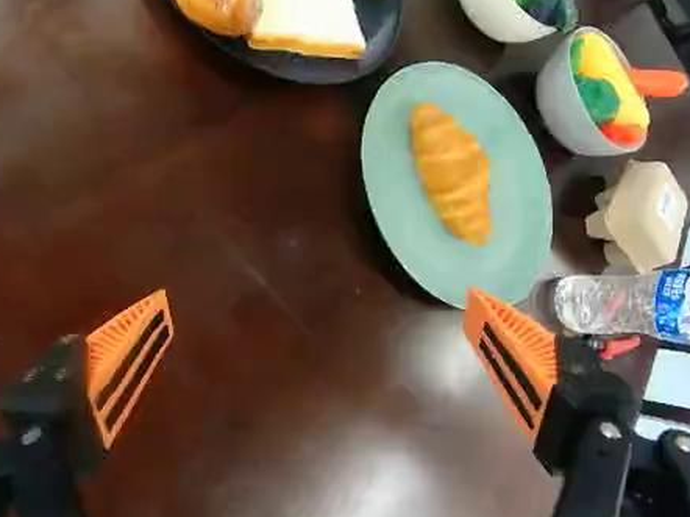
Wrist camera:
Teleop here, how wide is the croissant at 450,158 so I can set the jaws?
6.2 cm.
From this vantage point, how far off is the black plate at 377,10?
38.3 cm.
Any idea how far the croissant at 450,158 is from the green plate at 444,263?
9.8 cm.
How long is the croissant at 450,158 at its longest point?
12.4 cm.
